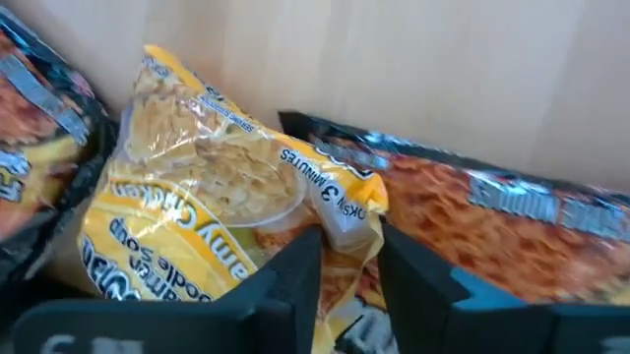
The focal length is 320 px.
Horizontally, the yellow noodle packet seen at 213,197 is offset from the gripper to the left.
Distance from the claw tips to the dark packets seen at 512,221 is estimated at 5.9 centimetres.
